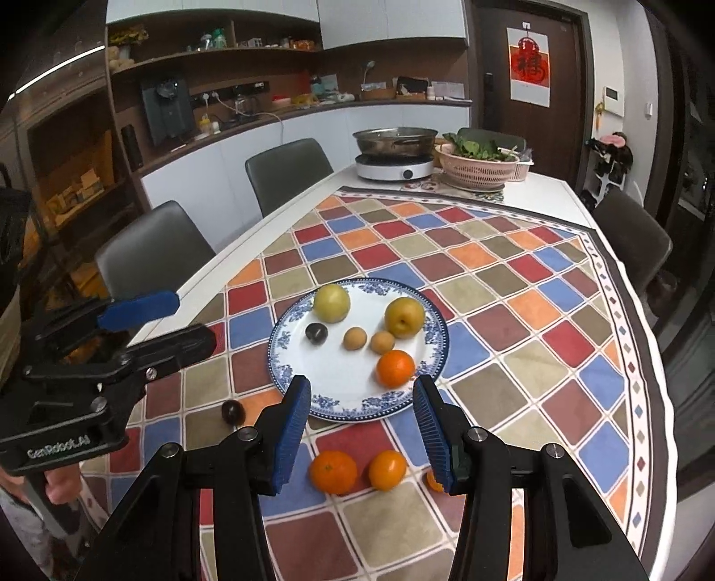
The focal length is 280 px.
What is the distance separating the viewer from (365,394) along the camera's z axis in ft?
0.91

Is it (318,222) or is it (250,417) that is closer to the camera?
(250,417)

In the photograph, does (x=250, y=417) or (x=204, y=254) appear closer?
(x=250, y=417)

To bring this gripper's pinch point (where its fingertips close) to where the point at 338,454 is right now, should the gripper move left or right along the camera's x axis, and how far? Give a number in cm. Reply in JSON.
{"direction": "left", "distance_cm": 2.1}

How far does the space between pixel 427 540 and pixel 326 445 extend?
135 mm

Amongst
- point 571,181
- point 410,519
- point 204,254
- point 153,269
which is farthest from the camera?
point 571,181

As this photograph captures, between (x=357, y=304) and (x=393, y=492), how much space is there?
247mm

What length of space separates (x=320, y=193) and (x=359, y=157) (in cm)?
20.1

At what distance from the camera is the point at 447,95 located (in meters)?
1.49

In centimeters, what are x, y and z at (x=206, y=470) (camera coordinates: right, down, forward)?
(-4.6, 4.8, 6.2)

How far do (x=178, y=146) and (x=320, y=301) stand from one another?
1.38 m

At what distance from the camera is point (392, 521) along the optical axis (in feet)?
0.60

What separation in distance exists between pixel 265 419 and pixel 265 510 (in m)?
0.19

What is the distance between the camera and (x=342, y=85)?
1711 millimetres

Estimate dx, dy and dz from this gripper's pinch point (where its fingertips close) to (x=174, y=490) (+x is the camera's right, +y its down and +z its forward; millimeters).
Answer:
(-51, 12, -81)

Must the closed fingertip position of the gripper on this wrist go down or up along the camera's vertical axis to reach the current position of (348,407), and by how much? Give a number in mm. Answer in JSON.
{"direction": "down", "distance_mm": 63}

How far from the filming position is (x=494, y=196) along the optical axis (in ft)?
2.15

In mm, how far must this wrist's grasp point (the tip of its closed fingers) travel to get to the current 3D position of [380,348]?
178

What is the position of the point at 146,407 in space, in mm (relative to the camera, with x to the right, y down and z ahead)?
(-301, 138, 279)

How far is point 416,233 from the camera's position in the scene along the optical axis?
1.711 ft

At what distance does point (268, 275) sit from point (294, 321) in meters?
0.15

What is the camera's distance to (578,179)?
1466 mm

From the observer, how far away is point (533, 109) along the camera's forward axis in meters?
1.41

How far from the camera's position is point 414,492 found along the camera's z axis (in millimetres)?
202

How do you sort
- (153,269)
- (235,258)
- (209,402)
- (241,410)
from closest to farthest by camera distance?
1. (241,410)
2. (209,402)
3. (235,258)
4. (153,269)

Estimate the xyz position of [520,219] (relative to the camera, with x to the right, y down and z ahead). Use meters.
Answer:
(0.374, -0.210, 0.549)

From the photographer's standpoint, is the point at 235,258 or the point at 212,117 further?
the point at 212,117
